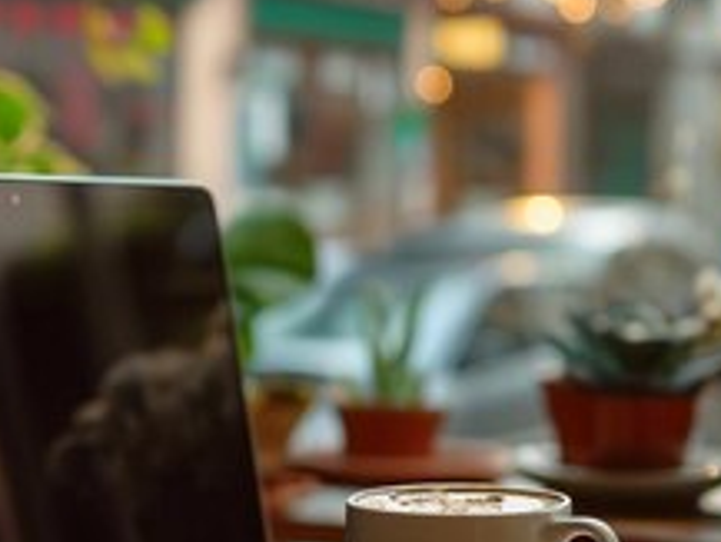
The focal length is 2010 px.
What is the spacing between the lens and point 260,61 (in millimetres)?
12259

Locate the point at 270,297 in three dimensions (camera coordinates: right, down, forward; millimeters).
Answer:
(-116, 35, 2603)

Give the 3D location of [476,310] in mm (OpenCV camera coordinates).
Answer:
(386, 133, 6682)

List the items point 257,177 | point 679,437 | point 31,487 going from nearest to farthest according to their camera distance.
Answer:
point 31,487, point 679,437, point 257,177

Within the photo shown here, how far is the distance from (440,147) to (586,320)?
1332cm

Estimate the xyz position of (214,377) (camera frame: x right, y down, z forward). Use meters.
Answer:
(-0.10, 0.07, 1.35)

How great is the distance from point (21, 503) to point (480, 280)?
18.7ft

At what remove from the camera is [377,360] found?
7.26 ft

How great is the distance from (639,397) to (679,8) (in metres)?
15.1

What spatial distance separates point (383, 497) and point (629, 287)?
661cm

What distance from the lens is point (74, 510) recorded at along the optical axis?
1.19 m

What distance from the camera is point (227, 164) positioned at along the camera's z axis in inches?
465

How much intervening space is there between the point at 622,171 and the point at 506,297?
1142 centimetres

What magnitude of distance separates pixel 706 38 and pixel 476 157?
243cm

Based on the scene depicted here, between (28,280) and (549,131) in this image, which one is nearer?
(28,280)

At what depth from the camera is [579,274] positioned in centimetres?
758

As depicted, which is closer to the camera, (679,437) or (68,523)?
(68,523)

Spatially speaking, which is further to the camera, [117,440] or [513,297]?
[513,297]

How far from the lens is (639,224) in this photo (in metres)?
8.10

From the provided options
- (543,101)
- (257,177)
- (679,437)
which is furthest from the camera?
(543,101)

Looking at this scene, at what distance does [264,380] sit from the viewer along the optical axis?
258cm

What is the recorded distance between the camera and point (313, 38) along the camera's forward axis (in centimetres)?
1278

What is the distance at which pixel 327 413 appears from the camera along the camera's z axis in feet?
19.0
